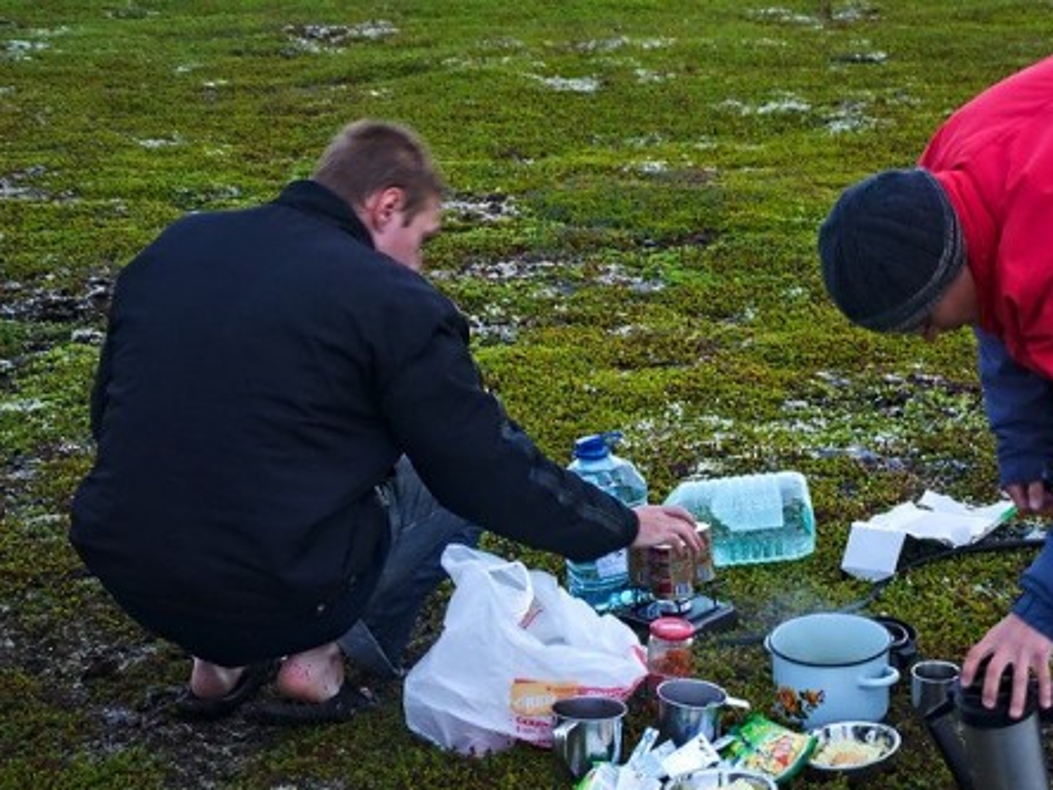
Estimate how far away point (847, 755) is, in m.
4.99
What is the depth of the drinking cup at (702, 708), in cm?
505.9
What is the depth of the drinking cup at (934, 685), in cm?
514.5
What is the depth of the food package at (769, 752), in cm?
493.2
